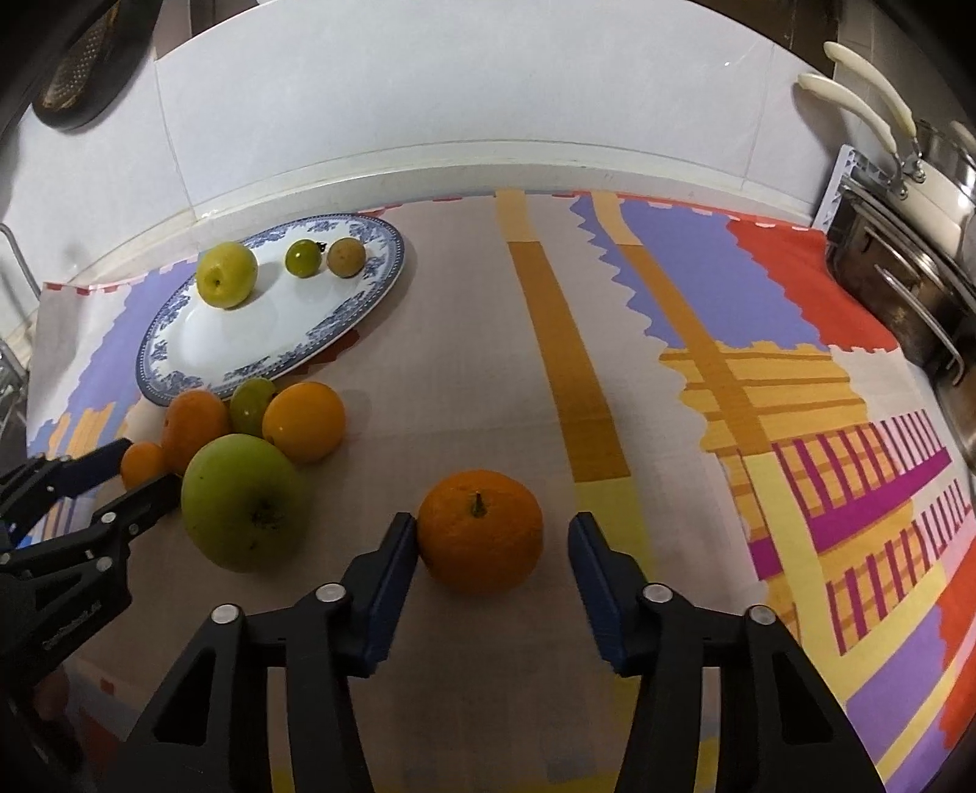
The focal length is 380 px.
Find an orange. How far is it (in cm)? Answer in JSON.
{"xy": [479, 521], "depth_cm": 10.2}
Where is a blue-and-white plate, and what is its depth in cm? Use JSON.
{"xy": [194, 345], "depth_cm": 19.6}
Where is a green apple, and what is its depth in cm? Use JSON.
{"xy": [245, 502], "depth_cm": 9.8}
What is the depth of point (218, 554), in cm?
9.4
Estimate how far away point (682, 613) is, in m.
0.067
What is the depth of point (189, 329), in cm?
20.6
